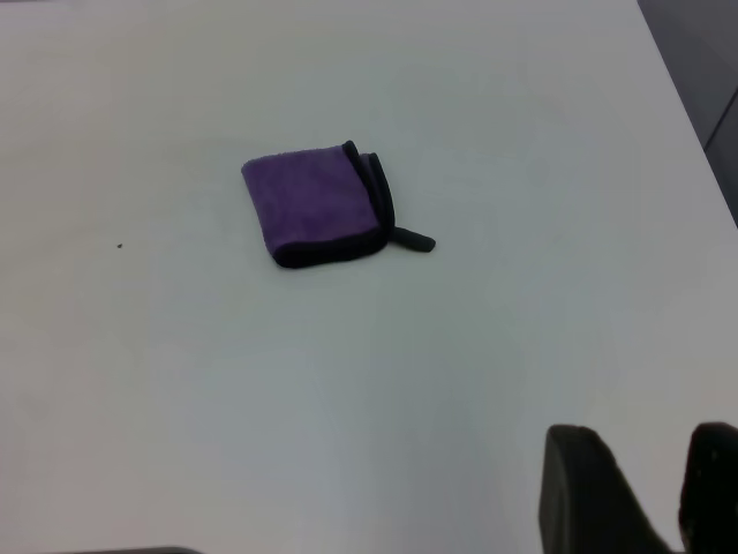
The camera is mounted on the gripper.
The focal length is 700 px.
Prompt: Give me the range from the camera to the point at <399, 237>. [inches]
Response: 22.7 inches.

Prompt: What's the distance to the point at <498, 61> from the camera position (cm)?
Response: 70.4 centimetres.

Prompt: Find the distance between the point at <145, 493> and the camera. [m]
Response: 0.471 metres.

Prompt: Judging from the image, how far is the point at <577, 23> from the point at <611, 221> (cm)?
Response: 25.8 centimetres.

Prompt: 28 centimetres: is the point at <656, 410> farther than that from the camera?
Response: Yes.

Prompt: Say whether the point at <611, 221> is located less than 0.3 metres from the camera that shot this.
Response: No.

